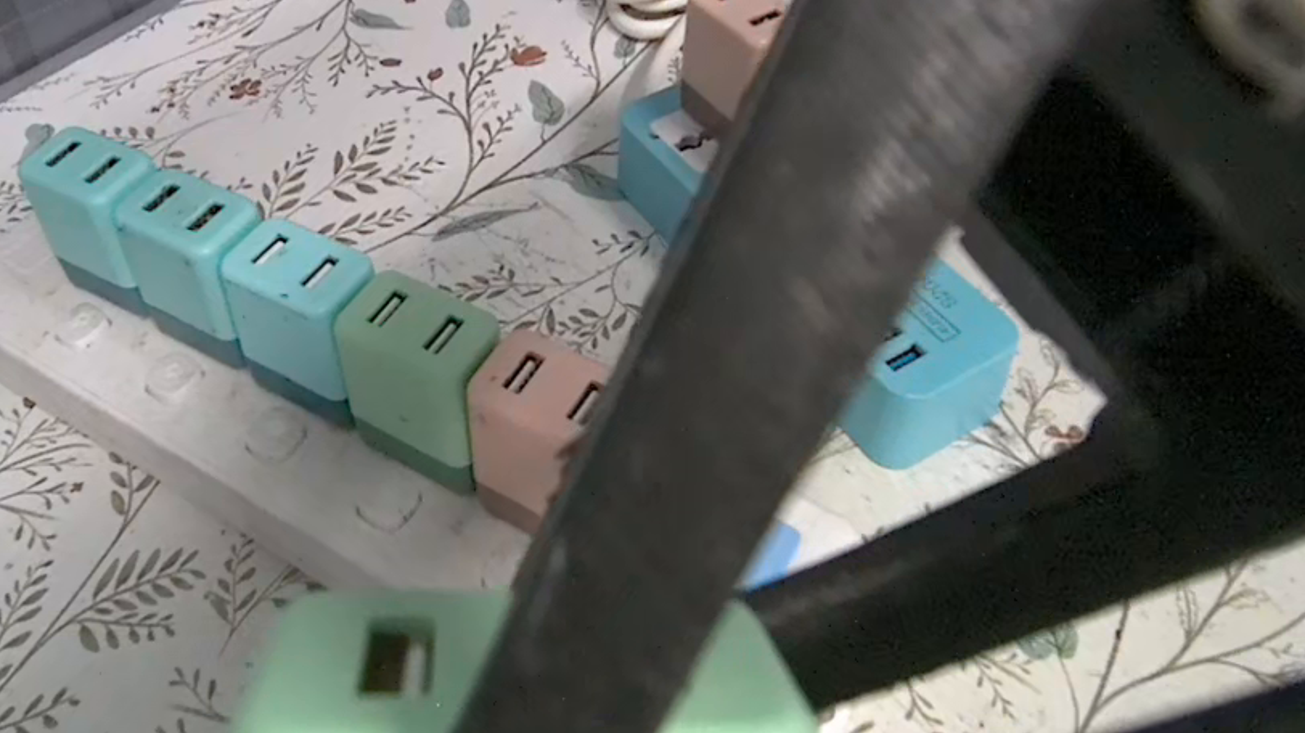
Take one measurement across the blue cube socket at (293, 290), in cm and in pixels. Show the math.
True span ≈ 4.7 cm
Endpoints: (277, 392), (304, 229)
Span in the image = √((304 - 277)² + (392 - 229)²) = 165 px
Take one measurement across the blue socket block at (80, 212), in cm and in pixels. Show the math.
True span ≈ 4.5 cm
Endpoints: (70, 277), (93, 132)
Span in the image = √((93 - 70)² + (277 - 132)²) = 147 px
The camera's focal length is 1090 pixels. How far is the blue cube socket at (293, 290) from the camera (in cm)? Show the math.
Distance = focal length × true span / span in the image = 1090 × 4.7 / 165 = 31.0 cm
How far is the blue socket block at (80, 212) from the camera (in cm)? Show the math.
Distance = focal length × true span / span in the image = 1090 × 4.5 / 147 = 33.4 cm
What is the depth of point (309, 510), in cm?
30.0
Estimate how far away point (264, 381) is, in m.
0.326
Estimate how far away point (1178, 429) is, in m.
0.093
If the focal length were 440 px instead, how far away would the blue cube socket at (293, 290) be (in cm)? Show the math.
Distance = focal length × true span / span in the image = 440 × 4.7 / 165 = 12.5 cm
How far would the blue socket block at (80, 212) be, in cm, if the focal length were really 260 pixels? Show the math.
Distance = focal length × true span / span in the image = 260 × 4.5 / 147 = 8.0 cm
